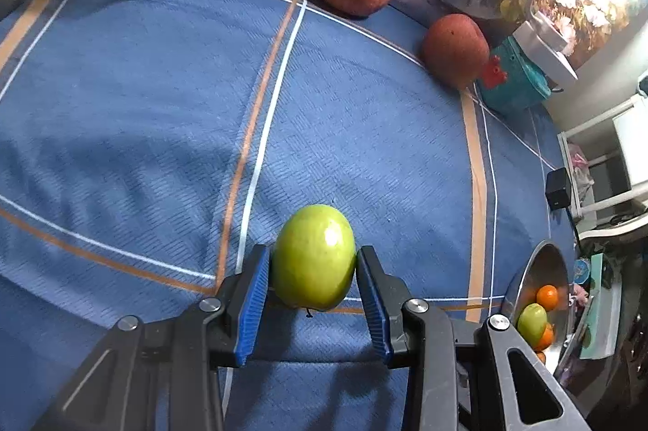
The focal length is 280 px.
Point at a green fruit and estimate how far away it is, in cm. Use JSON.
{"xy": [313, 257], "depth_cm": 11.1}
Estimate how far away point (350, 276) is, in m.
0.119
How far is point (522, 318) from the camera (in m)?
0.218
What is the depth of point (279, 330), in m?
0.139
